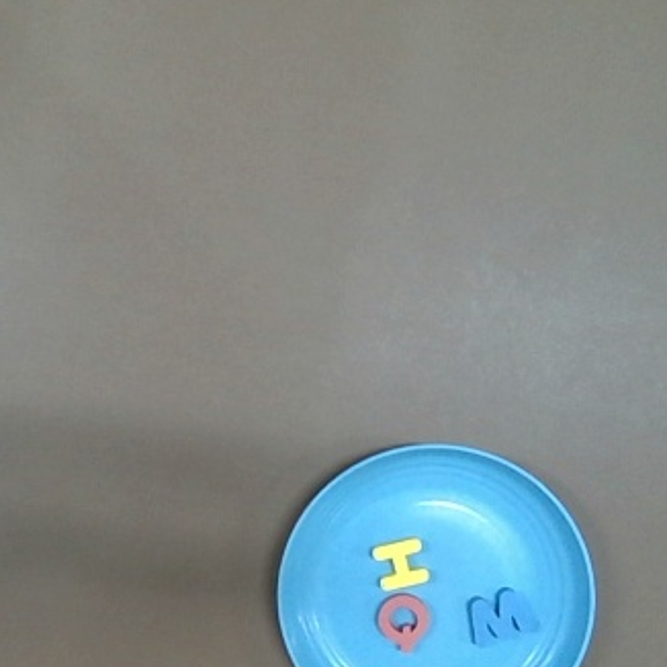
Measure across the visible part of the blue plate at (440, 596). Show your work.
Real span ≈ 19.7 cm
Edges: (279, 596), (594, 596)
Span in the image = 594 - 279 = 315 px
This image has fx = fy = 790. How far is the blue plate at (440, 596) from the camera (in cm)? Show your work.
Depth = focal length · real span / span in the image = 790 · 19.7 / 315 = 49.4 cm
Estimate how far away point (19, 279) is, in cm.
54.0
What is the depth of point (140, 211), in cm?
52.7
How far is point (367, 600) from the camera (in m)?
0.52
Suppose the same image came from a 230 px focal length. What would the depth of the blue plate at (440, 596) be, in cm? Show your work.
Depth = focal length · real span / span in the image = 230 · 19.7 / 315 = 14.4 cm
